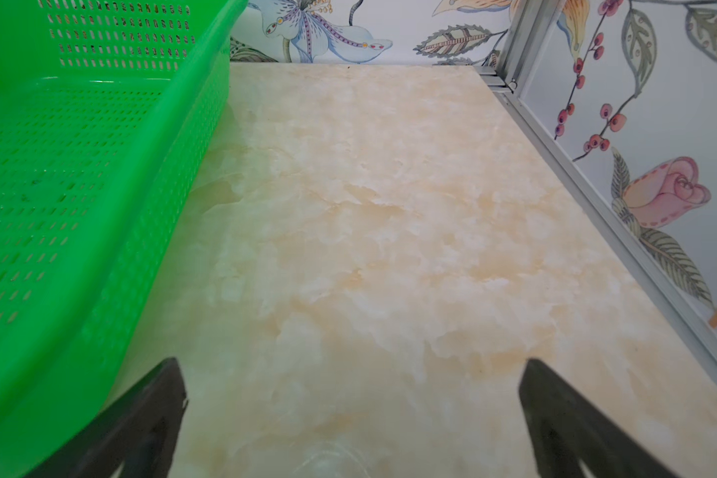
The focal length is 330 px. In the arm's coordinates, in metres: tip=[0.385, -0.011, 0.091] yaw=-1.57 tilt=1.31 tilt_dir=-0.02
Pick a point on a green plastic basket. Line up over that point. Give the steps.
Green plastic basket: pixel (46, 139)
Where the gripper would land: (346, 460)
Offset right in the picture ≈ -0.247 m
Offset up in the picture ≈ 0.187 m
Picture right, in the arm's axes = (cos(yaw), sin(yaw)) = (cos(-1.57), sin(-1.57)) = (0.001, -1.000)
Picture up, in the arm's axes = (-sin(yaw), cos(yaw)) = (1.000, 0.001)
Move = offset right · picture right + offset up · picture up = -0.247 · (0.001, -1.000) + 0.187 · (1.000, 0.001) = (0.187, 0.247) m
New position = tip + move = (0.385, -0.011) + (0.187, 0.247) = (0.572, 0.236) m
Length of the move = √(0.187² + 0.247²) = 0.310 m
Lined up before the move (within 0.02 m)? 0.310 ≥ 0.02, so no
